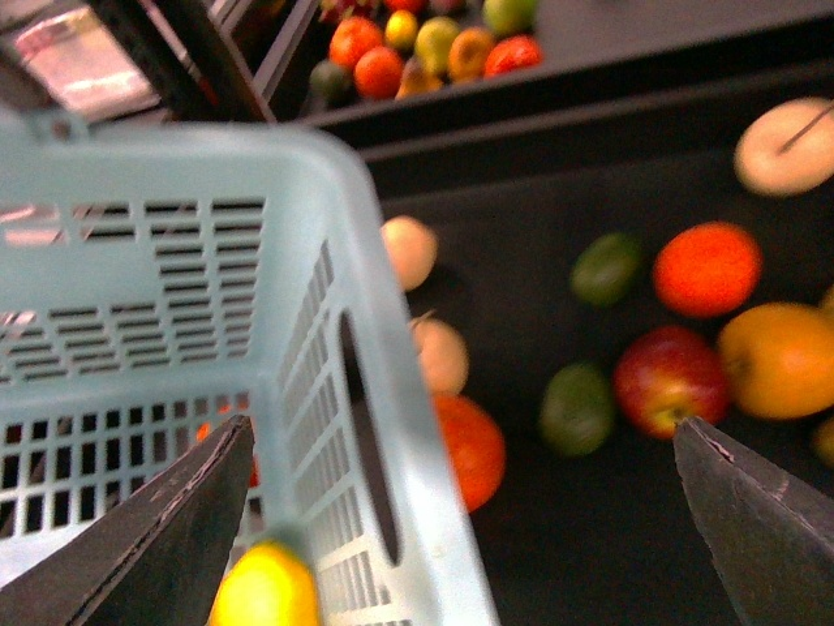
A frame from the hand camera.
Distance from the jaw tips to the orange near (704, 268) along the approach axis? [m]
0.326 m
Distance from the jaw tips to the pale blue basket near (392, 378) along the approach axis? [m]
0.073 m
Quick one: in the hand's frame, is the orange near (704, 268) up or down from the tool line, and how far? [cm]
11.2 cm down
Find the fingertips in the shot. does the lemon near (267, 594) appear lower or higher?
lower
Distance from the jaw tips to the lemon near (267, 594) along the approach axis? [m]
0.097 m
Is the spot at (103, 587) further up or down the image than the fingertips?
down
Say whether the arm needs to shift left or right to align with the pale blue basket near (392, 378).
left
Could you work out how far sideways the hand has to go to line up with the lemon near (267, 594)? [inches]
3.6 in to the left
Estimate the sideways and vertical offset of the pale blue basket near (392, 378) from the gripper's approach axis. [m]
0.017 m to the left / 0.041 m down
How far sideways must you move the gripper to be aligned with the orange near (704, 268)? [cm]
23.5 cm to the right
